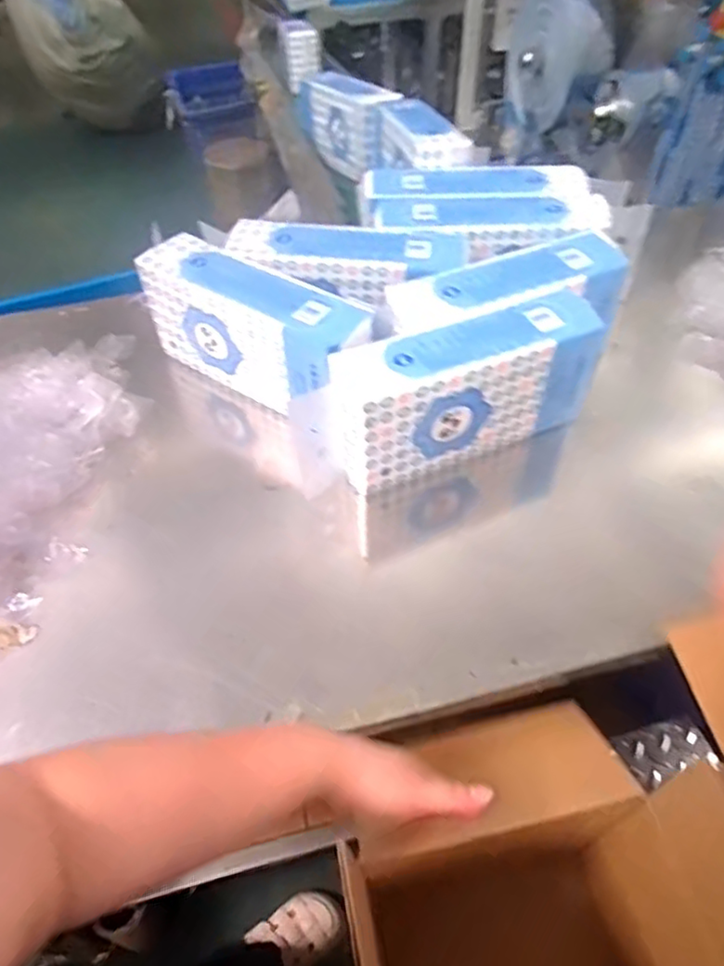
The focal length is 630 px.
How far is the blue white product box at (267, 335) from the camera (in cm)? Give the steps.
Opposite edges: (142, 253), (365, 343)
Actual span ≈ 32.6 cm
Span in the image = sqrt((365 - 142)^2 + (343 - 253)^2) = 240 px
Distance = focal length * actual span / span in the image = 630 * 32.6 / 240 = 85.6 cm
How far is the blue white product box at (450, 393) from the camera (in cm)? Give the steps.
Opposite edges: (330, 420), (603, 345)
Actual span ≈ 34.9 cm
Span in the image = sqrt((603 - 330)^2 + (420 - 345)^2) = 283 px
Distance = focal length * actual span / span in the image = 630 * 34.9 / 283 = 77.7 cm
